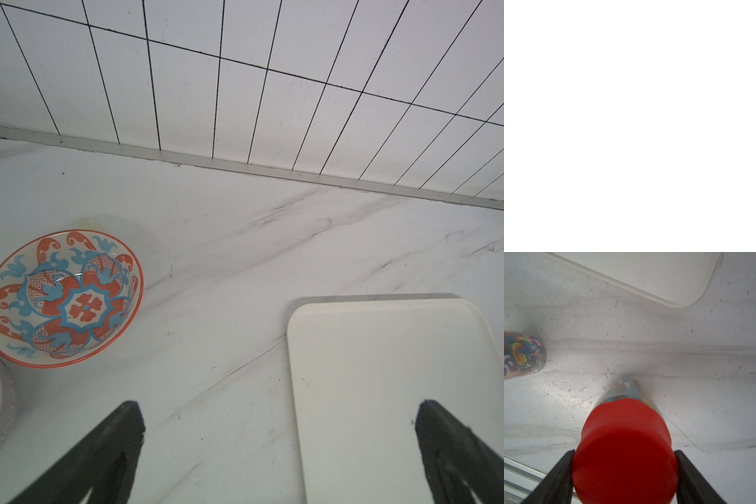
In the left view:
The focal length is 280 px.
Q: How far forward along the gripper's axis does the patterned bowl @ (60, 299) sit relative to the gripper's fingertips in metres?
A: 0.168
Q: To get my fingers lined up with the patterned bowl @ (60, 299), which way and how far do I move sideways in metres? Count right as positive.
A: -0.210
